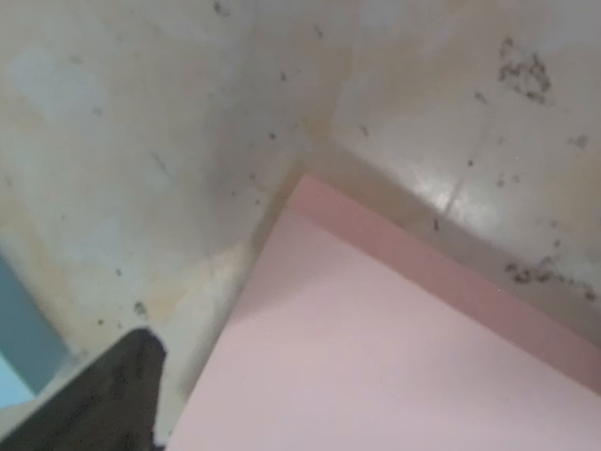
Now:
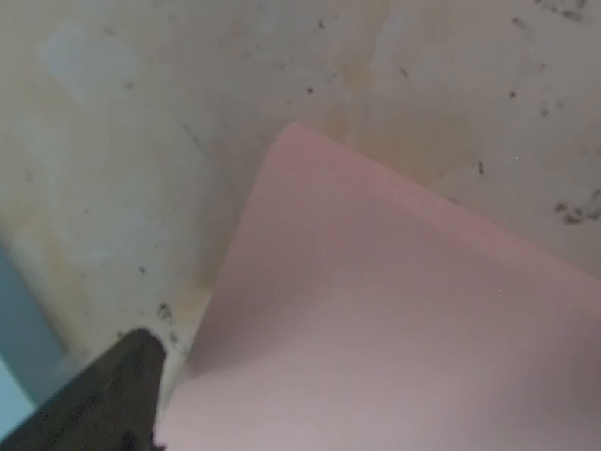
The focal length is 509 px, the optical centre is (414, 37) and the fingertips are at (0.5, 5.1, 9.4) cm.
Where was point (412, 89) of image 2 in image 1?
[372, 147]
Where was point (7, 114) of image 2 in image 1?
out of view
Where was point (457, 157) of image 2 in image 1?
[414, 212]
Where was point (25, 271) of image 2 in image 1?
[10, 260]
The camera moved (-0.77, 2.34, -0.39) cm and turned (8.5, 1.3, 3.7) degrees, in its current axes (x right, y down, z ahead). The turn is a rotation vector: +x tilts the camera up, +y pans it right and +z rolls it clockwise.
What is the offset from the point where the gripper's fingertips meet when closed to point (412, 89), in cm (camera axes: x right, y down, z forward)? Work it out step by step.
In image 1: (372, 147)
Lens distortion: small
Corrected for the turn = (372, 147) rotated by (-8.5, -1.3, -3.7) degrees = (368, 233)
Shift in y = 233 - 89 = 144 px
Pixels from centre = 233 - 37 = 196 px
Depth = (focal length * move down - pixels from centre * move ahead) / shift = (509 * 2.34 - 196 * (-0.39)) / 144 = (1191.06 - (-76.44)) / 144 = 1267.5 / 144 = 8.8 cm
Right of the camera = (x - centre x) * depth / focal length = (412 - 414) * 8.8 / 509 = 0.0 cm
Down from the camera = (y - centre y) * depth / focal length = (89 - 37) * 8.8 / 509 = 0.9 cm
Offset = (right, down, depth) - fingertips = (0.0, 0.9, 8.8) - (0.5, 5.1, 9.4) = (-0.5, -4.2, -0.6) cm
Between the fingers? no
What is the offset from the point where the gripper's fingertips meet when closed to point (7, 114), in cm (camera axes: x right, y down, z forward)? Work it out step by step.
In image 1: out of view, so can't triangulate
Depth ≈ 10.5 cm
Right of the camera = (x - centre x) * depth / focal length = (7 - 414) * 10.5 / 509 = -8.4 cm
Down from the camera = (y - centre y) * depth / focal length = (114 - 37) * 10.5 / 509 = 1.6 cm
Offset = (right, down, depth) - fingertips = (-8.4, 1.6, 10.5) - (0.5, 5.1, 9.4) = (-8.9, -3.5, 1.1) cm
Between the fingers? no
